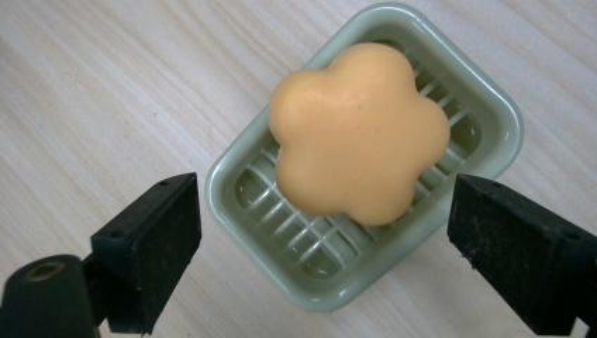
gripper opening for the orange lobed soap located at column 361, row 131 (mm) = 63
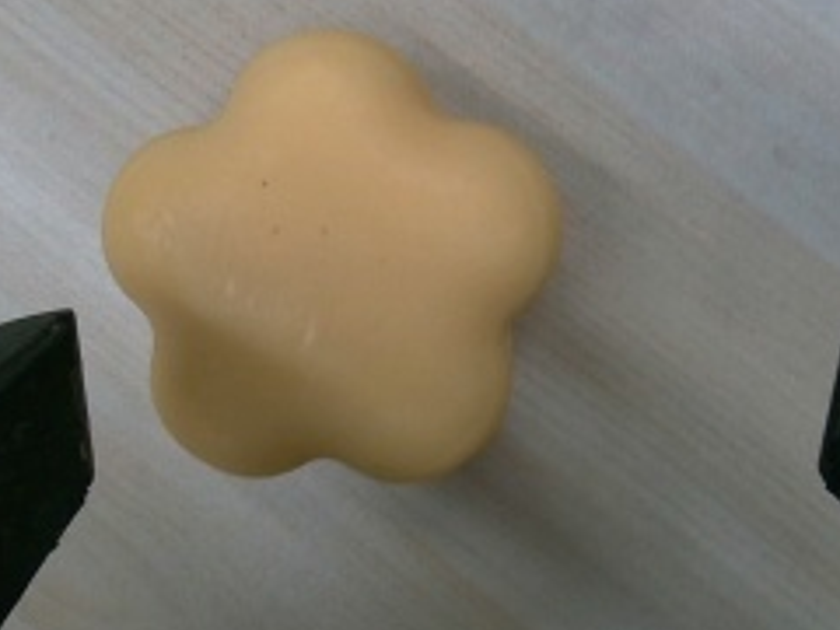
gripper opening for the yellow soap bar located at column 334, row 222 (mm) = 60
